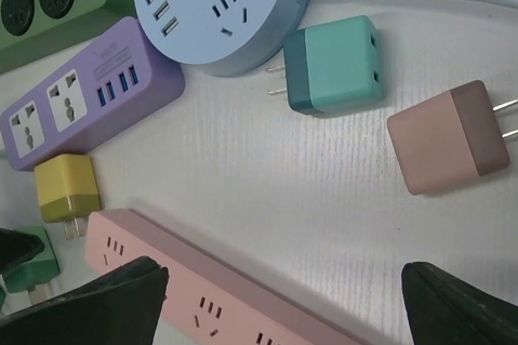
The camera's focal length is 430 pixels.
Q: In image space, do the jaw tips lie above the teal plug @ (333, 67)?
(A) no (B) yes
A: A
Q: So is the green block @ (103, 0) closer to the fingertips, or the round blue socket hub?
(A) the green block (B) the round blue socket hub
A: B
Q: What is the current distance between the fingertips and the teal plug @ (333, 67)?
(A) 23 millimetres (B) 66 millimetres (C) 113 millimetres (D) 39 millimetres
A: C
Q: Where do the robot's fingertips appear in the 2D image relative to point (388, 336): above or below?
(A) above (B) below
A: A
